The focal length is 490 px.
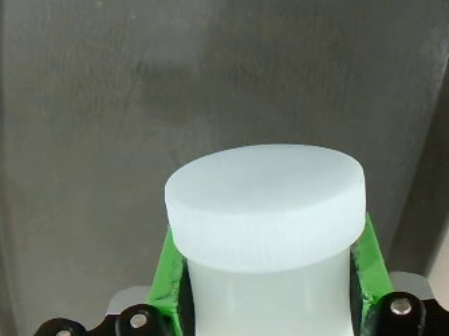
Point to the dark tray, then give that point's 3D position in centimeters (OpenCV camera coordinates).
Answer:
(105, 74), at (-6.3, -4.9, 24.9)

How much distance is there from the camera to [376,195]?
0.836 feet

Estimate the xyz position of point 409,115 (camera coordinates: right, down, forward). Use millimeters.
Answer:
(93, -26, 233)

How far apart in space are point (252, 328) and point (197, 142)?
14.8 cm

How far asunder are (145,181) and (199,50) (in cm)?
8.3

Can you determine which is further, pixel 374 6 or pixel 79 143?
pixel 79 143

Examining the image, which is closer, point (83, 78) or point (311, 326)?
point (311, 326)

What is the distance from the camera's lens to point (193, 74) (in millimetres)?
241

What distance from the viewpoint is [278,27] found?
0.737ft

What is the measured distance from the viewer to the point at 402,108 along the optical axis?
232mm

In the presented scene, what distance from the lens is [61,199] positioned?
28.9cm

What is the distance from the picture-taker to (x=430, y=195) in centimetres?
24.0

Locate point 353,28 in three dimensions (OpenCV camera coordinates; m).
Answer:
(0.061, -0.066, 0.219)

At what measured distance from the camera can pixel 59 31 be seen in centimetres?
24.2

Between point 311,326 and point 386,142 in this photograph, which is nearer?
point 311,326

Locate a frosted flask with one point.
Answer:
[264, 194]

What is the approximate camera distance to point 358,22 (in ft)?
0.712

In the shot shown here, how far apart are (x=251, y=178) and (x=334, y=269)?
33mm

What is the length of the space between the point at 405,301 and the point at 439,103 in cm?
15.6
